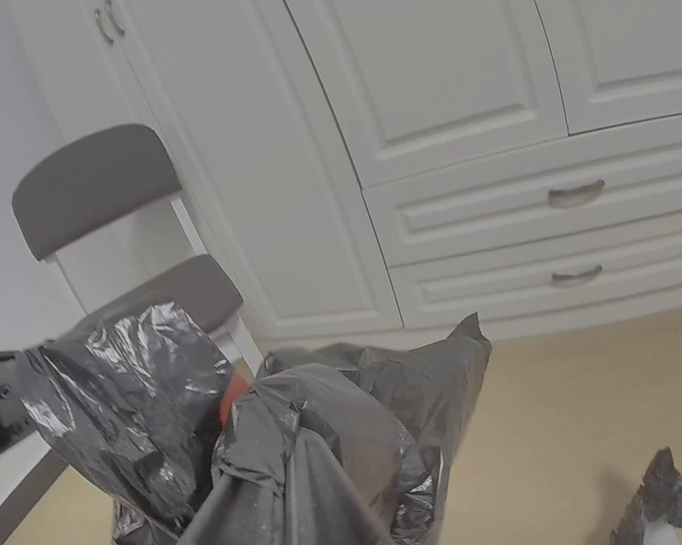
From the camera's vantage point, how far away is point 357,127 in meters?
0.58

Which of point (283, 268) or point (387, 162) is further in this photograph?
point (283, 268)

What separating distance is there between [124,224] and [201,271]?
50.9 centimetres

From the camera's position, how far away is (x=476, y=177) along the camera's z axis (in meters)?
0.58

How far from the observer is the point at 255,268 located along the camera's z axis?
0.82 metres

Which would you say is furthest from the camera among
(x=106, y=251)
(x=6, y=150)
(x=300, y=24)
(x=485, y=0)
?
(x=106, y=251)

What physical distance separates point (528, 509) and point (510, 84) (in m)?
0.68

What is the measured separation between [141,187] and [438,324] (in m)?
0.75

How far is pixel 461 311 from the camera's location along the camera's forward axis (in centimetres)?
73.9

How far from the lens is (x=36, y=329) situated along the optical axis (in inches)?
29.40

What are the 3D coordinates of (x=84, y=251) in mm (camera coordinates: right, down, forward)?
(-923, -75, 946)

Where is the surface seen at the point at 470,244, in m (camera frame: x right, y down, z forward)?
(0.263, -0.055, 0.649)

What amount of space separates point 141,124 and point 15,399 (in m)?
0.71

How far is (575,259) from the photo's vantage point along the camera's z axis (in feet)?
2.00

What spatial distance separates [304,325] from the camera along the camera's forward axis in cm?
88.7

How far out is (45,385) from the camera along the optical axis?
0.09 meters

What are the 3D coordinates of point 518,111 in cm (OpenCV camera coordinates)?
(31.4, -26.9, 50.3)

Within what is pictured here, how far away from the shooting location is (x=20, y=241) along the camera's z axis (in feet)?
2.37

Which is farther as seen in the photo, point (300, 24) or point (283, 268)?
point (283, 268)

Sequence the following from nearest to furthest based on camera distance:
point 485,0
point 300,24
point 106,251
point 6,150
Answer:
point 485,0 → point 300,24 → point 6,150 → point 106,251

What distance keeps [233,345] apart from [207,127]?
1.595 ft

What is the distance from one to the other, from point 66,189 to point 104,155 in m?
0.12

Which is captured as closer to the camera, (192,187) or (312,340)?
(192,187)
